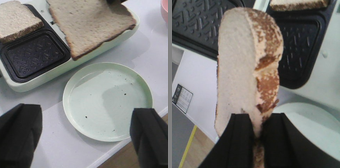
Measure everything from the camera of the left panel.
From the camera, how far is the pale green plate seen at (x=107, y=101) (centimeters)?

Its depth is about 40.7 cm.

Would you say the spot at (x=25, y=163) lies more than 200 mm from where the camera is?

no

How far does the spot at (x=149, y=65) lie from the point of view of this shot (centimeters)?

About 46.2 cm from the camera.

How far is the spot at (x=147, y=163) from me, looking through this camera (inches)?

I'd estimate 3.3 in.

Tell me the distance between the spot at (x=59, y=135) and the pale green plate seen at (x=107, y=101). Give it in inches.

4.7 in or so.

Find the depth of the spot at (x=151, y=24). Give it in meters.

0.545 m.

